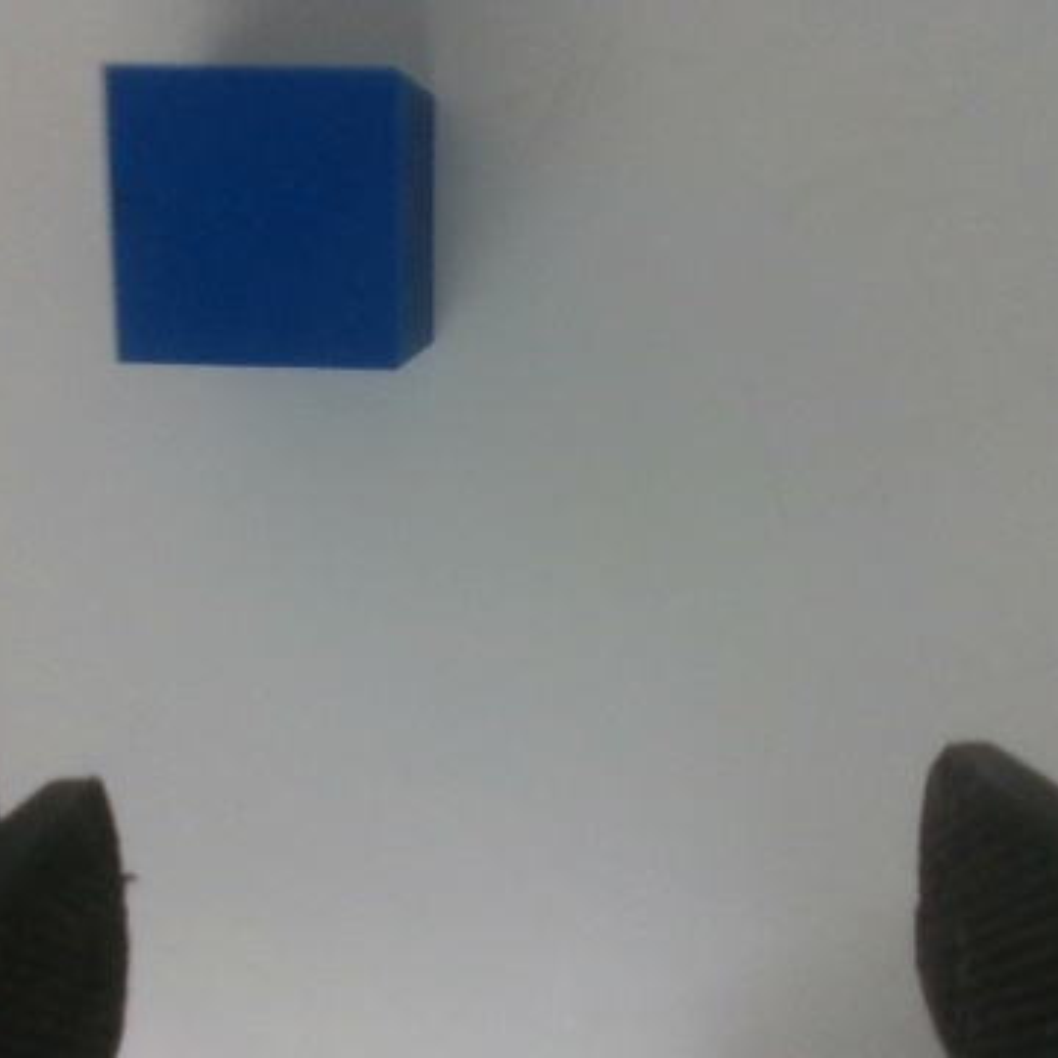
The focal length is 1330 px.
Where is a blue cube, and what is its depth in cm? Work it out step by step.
Position in the image: (265, 216)
Edges: (270, 66), (270, 365)
Size in pixels = 365 - 66 = 299 px
True size ~ 4.8 cm
Distance from the camera = focal length * true size / size in pixels = 1330 * 4.8 / 299 = 21.4 cm
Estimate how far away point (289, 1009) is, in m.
0.308
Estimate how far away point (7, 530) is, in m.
0.288
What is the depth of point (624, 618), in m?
0.281
